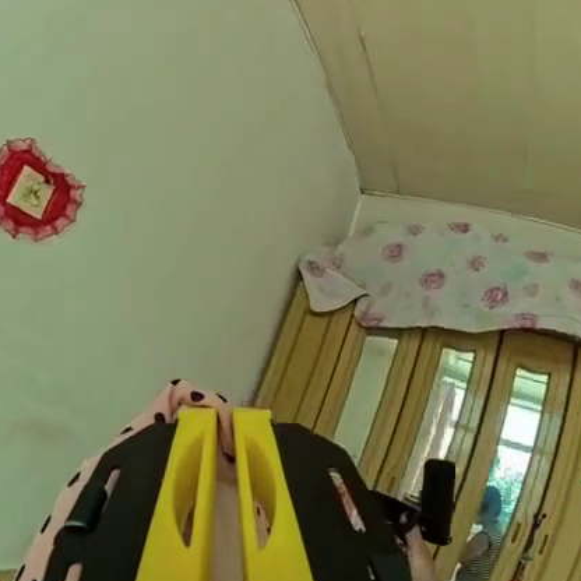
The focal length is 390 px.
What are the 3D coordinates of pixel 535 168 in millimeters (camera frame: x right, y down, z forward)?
(2120, -1198, 3168)

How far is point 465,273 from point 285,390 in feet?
5.241

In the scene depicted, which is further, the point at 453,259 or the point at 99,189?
the point at 453,259

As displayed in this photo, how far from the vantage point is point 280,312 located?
302.8cm

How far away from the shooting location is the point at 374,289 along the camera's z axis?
302.5cm

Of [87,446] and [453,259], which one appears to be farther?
[453,259]

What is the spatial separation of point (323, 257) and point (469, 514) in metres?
2.225

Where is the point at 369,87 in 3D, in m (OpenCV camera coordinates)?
(0.679, -1.714, 3.181)

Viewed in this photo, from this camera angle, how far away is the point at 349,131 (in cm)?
366.4

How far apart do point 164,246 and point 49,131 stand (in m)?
0.774

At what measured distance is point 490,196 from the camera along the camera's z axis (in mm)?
3677

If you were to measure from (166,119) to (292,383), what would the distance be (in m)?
1.943

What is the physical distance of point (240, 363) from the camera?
263.4 centimetres

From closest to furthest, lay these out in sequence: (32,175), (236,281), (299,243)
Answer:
(32,175) → (236,281) → (299,243)

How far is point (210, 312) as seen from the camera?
2.277 meters

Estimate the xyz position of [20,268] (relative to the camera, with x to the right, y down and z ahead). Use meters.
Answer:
(-0.962, -0.142, 1.248)

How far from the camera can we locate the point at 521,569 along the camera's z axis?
6.493ft

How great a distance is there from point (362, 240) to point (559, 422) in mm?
2019

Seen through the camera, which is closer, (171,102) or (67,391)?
(67,391)

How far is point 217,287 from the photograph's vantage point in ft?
7.569

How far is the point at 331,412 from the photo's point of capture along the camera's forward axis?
2.715 metres

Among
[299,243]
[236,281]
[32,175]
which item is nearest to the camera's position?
[32,175]

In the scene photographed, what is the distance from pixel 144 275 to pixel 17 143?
2.725ft
